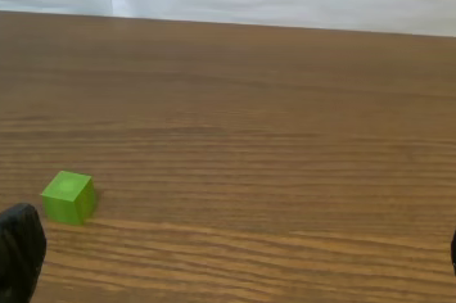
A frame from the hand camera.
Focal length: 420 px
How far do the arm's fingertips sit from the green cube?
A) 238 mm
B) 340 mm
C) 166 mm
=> A
